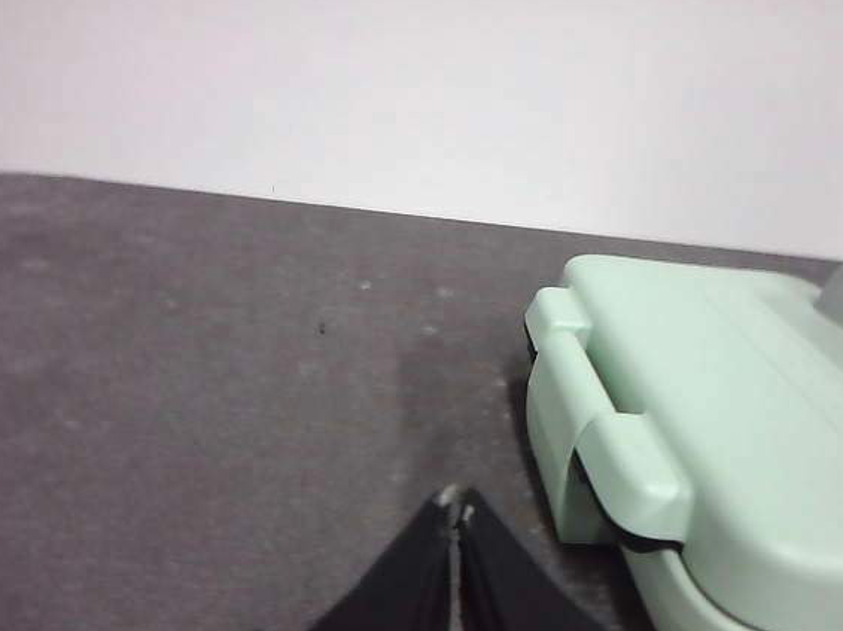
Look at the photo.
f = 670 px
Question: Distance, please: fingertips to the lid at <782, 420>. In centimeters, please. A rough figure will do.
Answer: 19 cm

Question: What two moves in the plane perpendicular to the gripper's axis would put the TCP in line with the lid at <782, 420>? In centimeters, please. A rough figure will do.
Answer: right 13 cm / down 5 cm

